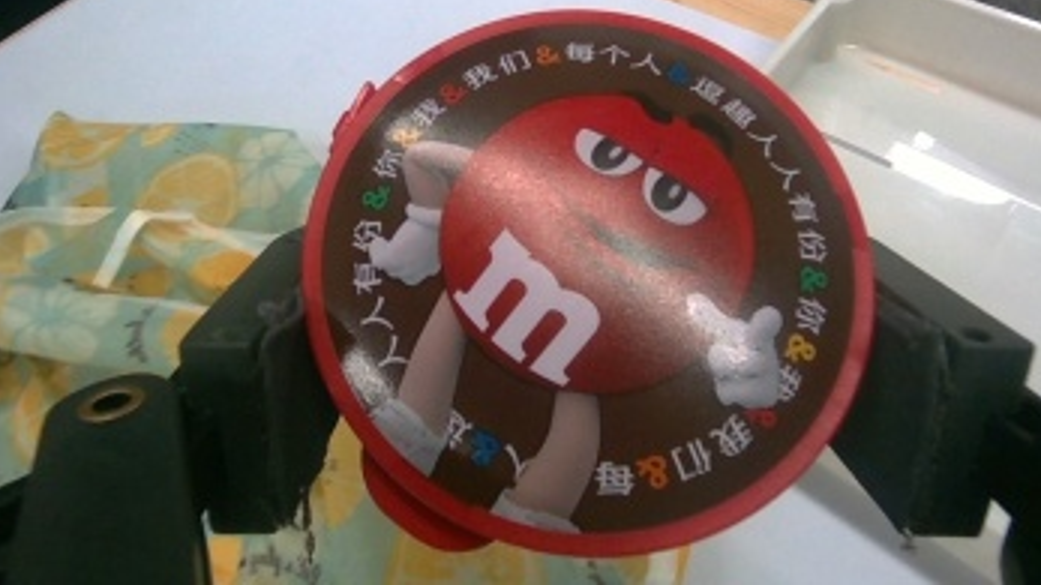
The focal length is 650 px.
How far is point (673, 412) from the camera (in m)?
0.070
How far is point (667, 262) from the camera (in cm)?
7.4
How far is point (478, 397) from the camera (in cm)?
7.1
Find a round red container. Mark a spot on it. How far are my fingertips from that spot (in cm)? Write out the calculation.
Where the fingertips would meet: at (563, 262), depth ≈ 11.2 cm
Round red container: at (583, 283), depth ≈ 7.4 cm
Forward = object depth − fingertip depth = 7.4 − 11.2 = -3.8 cm
Right of the fingertips ≈ -0.1 cm
Down from the fingertips ≈ 0.0 cm
Distance = √(forward² + right² + down²) = √((-3.8)² + (-0.1)² + 0.0²) = 3.8 cm
